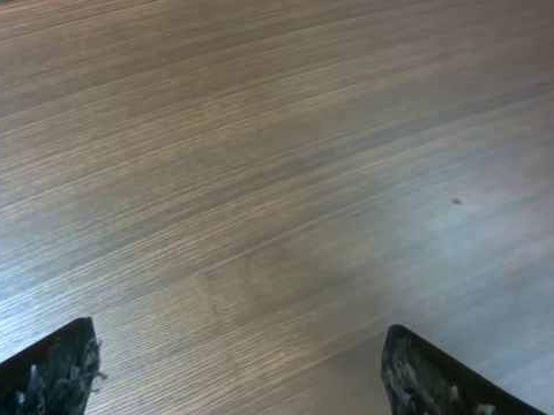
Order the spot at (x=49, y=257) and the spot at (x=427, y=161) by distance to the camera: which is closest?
The spot at (x=49, y=257) sits closer.
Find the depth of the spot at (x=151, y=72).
32.6 cm from the camera.
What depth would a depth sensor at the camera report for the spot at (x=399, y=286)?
It's about 33.9 cm away.
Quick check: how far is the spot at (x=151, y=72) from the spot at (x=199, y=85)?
Looks like 4.4 cm.
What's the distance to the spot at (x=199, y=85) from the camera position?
33.4 cm or so.
